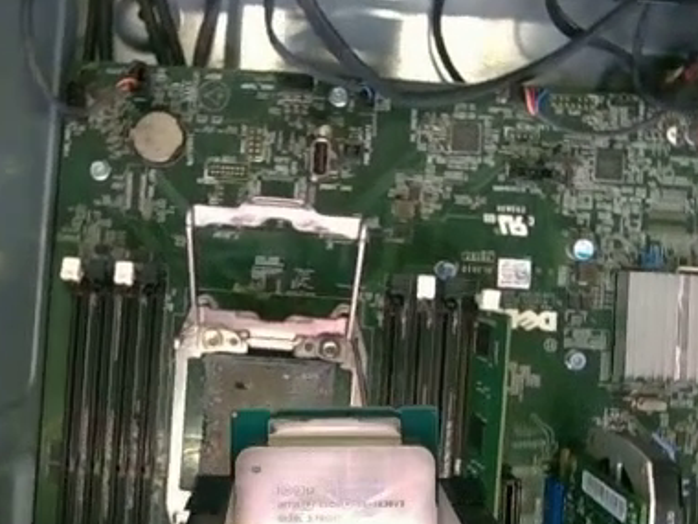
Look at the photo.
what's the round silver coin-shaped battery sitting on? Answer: it's sitting on the green circuit board.
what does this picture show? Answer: it's a view down into a computer with a green motherboard, an open cpu socket, memory slots and black cables, with a processor held in front of the camera.
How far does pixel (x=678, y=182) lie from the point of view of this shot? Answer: 298 millimetres.
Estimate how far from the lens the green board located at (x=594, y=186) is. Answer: 297 millimetres.
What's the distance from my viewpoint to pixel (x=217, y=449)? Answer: 287 millimetres.
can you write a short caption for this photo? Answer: a processor held over an open socket on a green dell motherboard.
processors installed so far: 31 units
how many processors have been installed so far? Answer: 31 units have been installed so far.
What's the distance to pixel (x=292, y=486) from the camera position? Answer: 156 millimetres.
